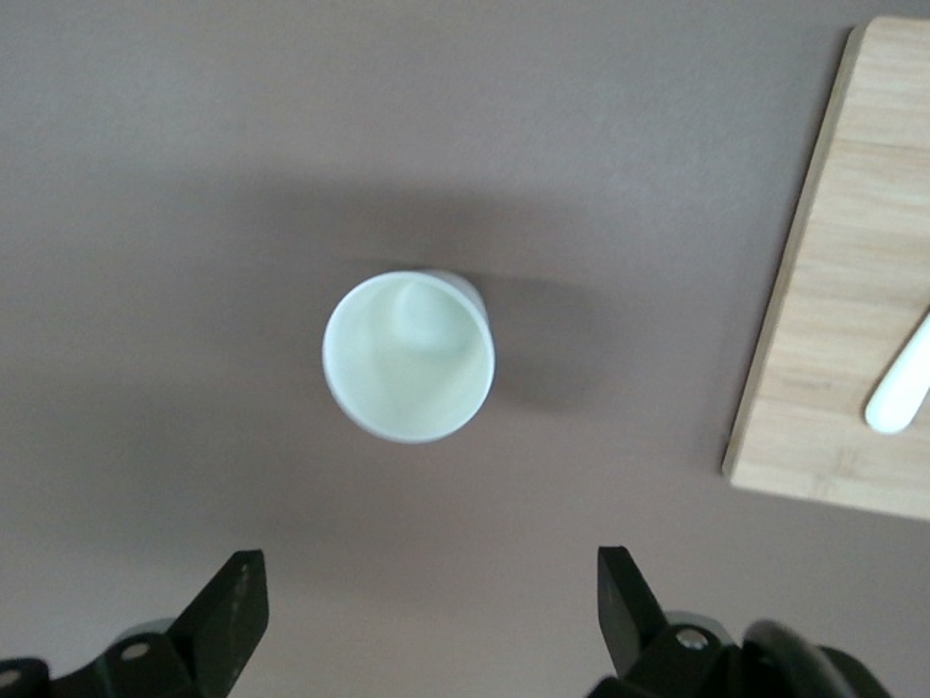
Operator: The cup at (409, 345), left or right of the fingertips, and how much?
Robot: Estimate: 2.2 cm to the left.
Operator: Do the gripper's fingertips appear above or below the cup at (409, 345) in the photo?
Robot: The gripper's fingertips appear below the cup at (409, 345) in the photo.
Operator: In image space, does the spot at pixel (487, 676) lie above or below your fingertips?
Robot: The spot at pixel (487, 676) appears below the fingertips in the camera image.
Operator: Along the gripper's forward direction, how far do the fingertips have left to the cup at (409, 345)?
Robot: 16.7 cm or so.
